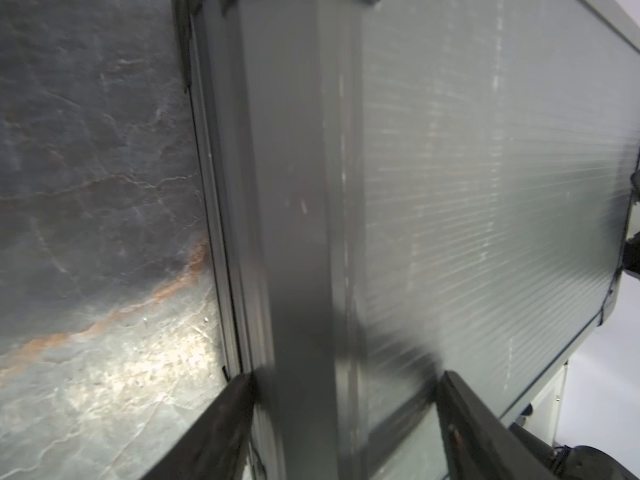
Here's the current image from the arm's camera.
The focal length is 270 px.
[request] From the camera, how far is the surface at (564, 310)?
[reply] 14.3 centimetres
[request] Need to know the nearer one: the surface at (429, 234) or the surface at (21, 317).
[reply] the surface at (429, 234)
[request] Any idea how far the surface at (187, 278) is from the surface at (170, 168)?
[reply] 4.9 centimetres
